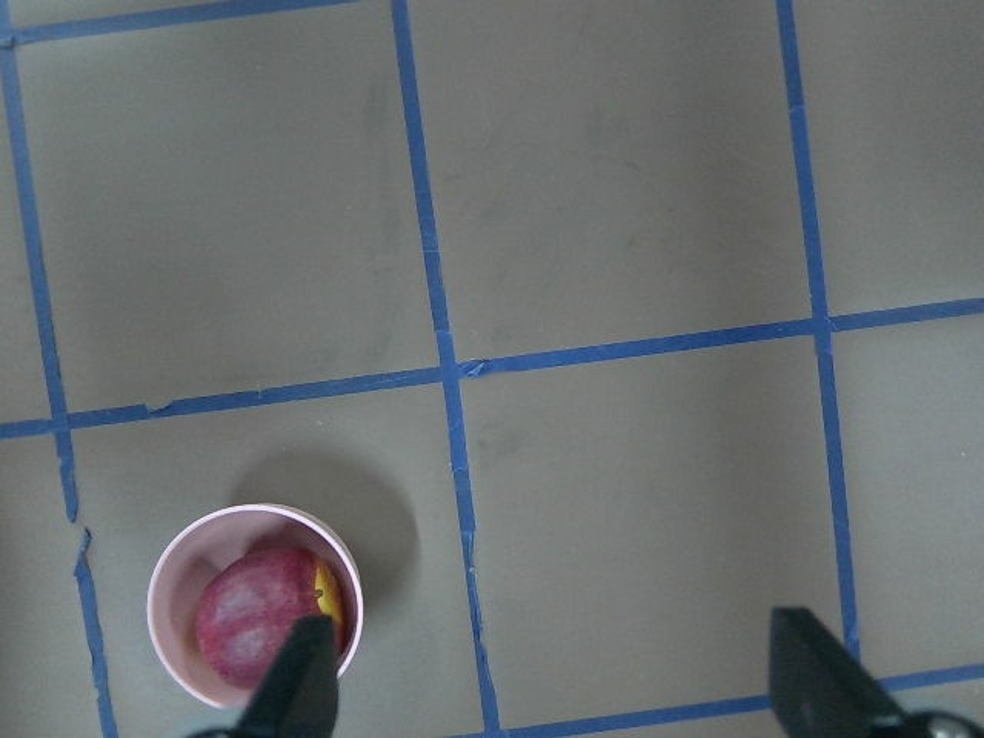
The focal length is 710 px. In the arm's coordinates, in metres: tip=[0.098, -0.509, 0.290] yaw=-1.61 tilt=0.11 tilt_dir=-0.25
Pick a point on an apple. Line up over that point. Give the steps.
Apple: at (251, 606)
Where the gripper would land: (508, 467)
Gap right in the image ≈ -0.142 m
Gap up in the image ≈ -0.065 m
Image right, in the arm's axes = (cos(yaw), sin(yaw)) = (cos(-1.61), sin(-1.61)) = (-0.039, -0.999)
Image up, in the arm's axes = (-sin(yaw), cos(yaw)) = (0.999, -0.039)
Move = gap right · image right + gap up · image up = -0.142 · (-0.039, -0.999) + (-0.065) · (0.999, -0.039) = (-0.059, 0.144) m
Goal = tip + move = (0.098, -0.509) + (-0.059, 0.144) = (0.039, -0.365) m
Distance to move = √((-0.059)² + 0.144²) = 0.156 m
Lined up already (within 0.02 m)? 0.156 ≥ 0.02, so no
